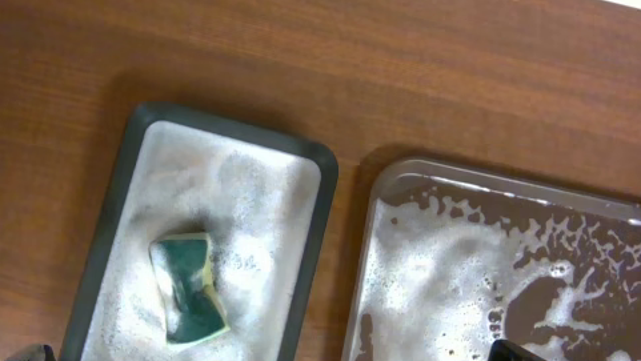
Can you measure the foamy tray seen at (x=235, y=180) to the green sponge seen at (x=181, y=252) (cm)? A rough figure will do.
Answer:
9 cm
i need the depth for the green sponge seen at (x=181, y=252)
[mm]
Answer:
367 mm
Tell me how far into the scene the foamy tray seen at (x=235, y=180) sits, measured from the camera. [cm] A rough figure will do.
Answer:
41 cm
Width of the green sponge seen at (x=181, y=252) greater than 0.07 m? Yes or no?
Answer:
No
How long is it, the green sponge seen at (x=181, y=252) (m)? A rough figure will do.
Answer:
0.09 m
